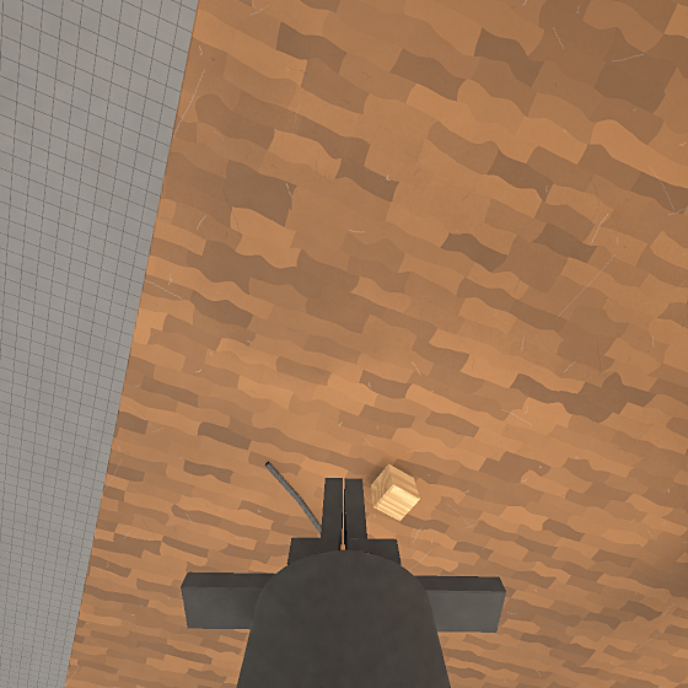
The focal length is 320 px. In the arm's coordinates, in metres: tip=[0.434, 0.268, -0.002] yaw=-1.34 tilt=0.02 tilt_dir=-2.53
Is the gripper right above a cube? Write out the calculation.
Cube: at (394, 493)
Going straight down, the gripper lands at: (342, 402)
Offset right in the image ≈ 0.042 m
Offset up in the image ≈ -0.064 m
Image right, in the arm's axes = (cos(yaw), sin(yaw)) = (cos(-1.34), sin(-1.34)) = (0.229, -0.973)
Image up, in the arm's axes = (-sin(yaw), cos(yaw)) = (0.973, 0.229)
Move = offset right · image right + offset up · image up = 0.042 · (0.229, -0.973) + (-0.064) · (0.973, 0.229) = (-0.053, -0.056) m
Target = tip + move = (0.434, 0.268) + (-0.053, -0.056) = (0.381, 0.212) m
Length of the move = √((-0.053)² + (-0.056)²) = 0.077 m
Lined up (within 0.02 m)? 0.077 ≥ 0.02, so no
